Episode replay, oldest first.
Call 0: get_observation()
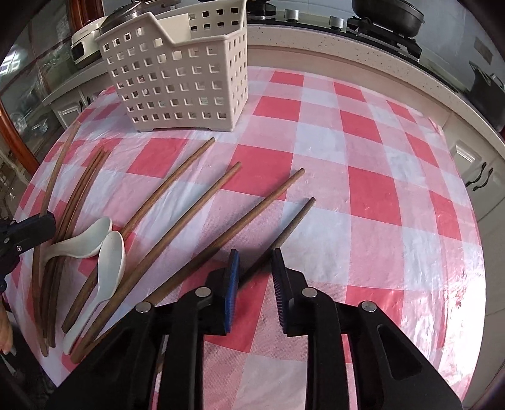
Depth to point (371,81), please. 27.0 cm
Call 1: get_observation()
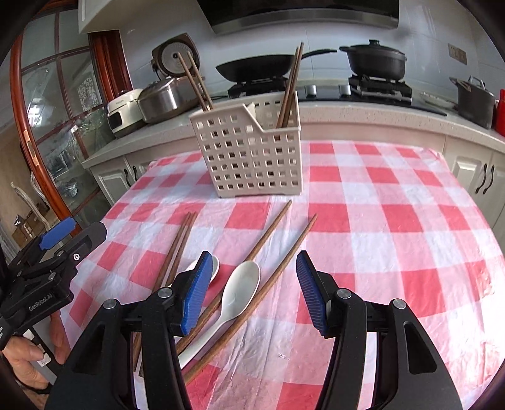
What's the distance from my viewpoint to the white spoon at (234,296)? 17.7 cm
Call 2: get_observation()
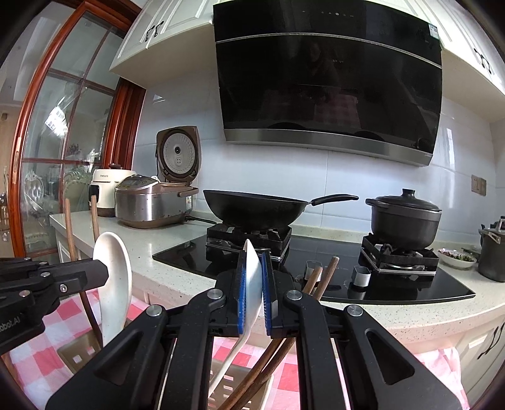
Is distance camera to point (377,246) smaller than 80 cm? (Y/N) Y
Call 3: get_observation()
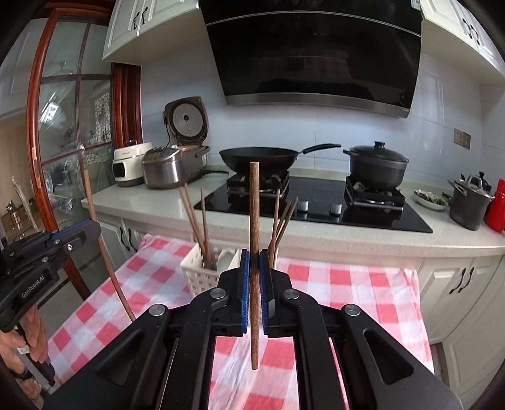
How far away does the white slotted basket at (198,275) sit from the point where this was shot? 29.5 cm
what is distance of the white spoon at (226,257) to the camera 35.3 cm
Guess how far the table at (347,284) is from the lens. 41.9 cm
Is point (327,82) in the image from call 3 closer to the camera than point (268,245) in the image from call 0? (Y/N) N
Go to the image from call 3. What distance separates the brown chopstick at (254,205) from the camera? 11.7 cm
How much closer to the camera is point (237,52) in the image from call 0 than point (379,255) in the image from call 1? 4.2 cm
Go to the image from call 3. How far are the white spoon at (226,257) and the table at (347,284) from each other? 30.7 cm
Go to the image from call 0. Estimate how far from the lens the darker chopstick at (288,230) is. 14.2 cm
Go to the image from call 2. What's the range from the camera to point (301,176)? 81.5 cm
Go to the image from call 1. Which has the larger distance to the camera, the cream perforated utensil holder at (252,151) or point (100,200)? Point (100,200)
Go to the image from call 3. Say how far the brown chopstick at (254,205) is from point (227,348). 31.2 cm
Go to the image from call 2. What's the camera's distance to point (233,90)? 66.5 cm
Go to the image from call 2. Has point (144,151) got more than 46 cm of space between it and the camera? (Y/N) Y
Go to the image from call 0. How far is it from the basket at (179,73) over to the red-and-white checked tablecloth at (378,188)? 22.1 cm
